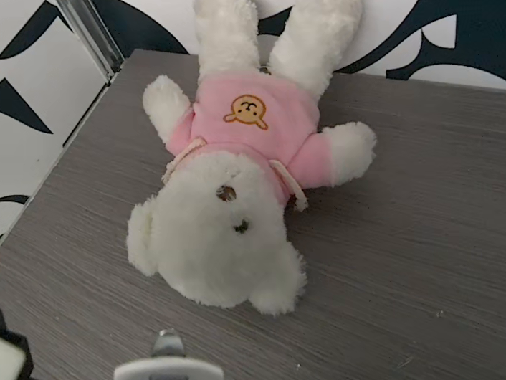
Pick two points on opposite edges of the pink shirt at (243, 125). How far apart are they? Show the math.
Physical span ≈ 13.2 cm
Endpoints: (194, 106), (331, 160)
Span in the image = √((331 − 194)² + (160 − 106)²) = 147 px
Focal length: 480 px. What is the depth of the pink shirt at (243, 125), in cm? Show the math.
Depth = focal length × physical span / span in the image = 480 × 13.2 / 147 = 43.1 cm
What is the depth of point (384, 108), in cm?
48.8
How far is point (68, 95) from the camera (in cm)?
74.0
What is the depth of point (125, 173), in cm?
58.6
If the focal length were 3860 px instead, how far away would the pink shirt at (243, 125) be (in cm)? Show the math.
Depth = focal length × physical span / span in the image = 3860 × 13.2 / 147 = 346.6 cm
